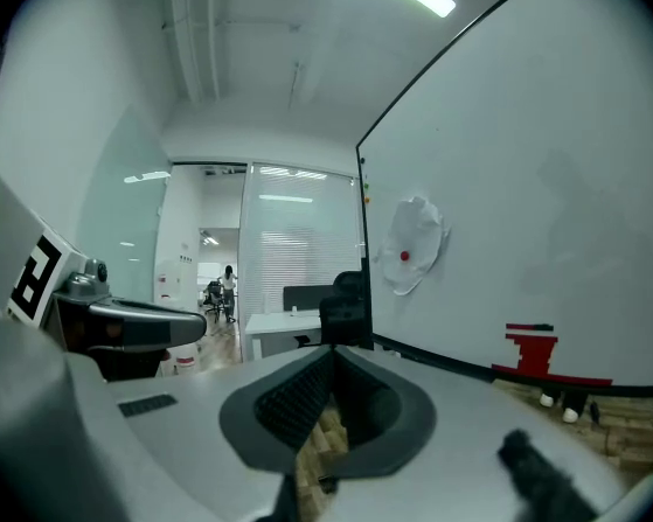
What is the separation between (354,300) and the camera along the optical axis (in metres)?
1.076

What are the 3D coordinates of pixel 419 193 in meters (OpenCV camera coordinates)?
(0.277, -0.202, 0.466)

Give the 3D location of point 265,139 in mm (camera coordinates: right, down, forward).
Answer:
(-785, -1551, 1930)

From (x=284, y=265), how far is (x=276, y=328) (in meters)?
0.813

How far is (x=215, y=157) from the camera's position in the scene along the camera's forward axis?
1.672 meters

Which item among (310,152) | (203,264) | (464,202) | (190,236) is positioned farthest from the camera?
(203,264)

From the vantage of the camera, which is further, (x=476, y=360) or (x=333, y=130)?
(x=333, y=130)

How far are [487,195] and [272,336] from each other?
1.282m

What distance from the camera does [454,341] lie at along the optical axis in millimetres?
350

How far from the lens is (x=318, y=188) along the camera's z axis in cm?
207.4

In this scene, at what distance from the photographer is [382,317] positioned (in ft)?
2.045

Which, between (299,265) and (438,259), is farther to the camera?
(299,265)

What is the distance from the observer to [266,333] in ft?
3.620

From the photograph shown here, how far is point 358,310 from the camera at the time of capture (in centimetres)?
110.5

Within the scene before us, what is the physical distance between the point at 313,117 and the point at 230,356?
3.773 metres

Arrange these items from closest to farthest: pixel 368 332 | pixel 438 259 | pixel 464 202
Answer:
pixel 464 202, pixel 438 259, pixel 368 332

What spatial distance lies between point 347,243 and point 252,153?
5.266 feet

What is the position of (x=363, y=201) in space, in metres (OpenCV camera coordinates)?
(0.167, -0.267, 0.754)

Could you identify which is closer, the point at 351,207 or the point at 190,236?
the point at 351,207

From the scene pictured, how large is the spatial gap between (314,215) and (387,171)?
147.8cm

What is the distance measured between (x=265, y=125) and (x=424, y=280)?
2618 mm

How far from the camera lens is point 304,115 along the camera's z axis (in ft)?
6.919

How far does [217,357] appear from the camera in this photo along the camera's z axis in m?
2.206
